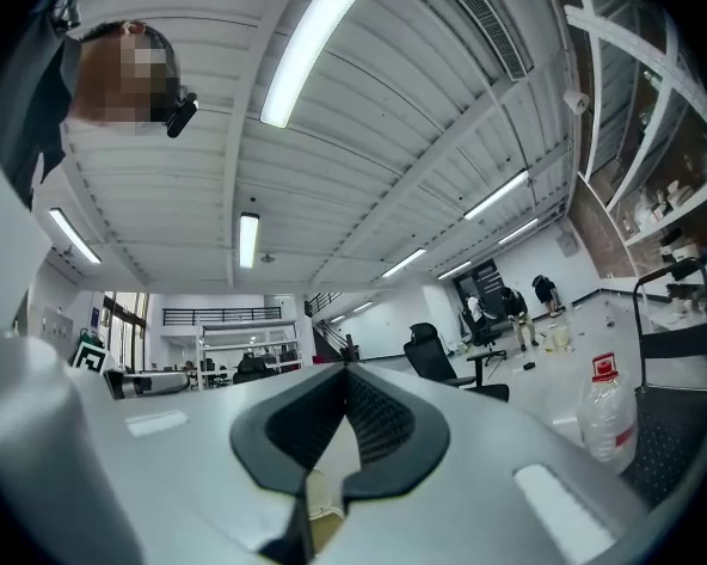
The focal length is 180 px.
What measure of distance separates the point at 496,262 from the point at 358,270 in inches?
172.53

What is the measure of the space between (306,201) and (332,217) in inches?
20.94

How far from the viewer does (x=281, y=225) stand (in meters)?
2.459

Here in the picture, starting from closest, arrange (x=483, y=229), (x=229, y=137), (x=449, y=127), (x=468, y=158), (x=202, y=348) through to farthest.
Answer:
(x=229, y=137)
(x=449, y=127)
(x=468, y=158)
(x=202, y=348)
(x=483, y=229)

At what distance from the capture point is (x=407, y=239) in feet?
12.162

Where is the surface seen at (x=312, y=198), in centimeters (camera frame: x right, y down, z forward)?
(-53.0, -108.0, 215.3)

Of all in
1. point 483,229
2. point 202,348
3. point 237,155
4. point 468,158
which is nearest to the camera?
point 237,155

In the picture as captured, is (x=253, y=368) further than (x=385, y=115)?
Yes

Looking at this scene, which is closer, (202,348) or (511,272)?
(202,348)

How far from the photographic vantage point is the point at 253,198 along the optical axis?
1.873m

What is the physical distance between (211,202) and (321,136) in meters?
1.487

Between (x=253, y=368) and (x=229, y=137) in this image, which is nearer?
(x=229, y=137)

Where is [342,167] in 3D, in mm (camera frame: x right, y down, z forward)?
(-123, -1292, 1809)

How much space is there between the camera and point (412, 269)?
16.839ft

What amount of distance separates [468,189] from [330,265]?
117.11 inches

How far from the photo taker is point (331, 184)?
200.1 cm

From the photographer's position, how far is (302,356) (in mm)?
3506

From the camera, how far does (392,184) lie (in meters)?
2.207

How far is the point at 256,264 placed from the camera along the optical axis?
3.244 metres

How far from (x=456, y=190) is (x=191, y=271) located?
16.572ft

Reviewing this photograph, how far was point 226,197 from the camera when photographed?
1523 millimetres

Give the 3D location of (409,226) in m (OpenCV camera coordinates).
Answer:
(1.053, -1.056, 3.230)

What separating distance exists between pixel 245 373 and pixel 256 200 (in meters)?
2.049
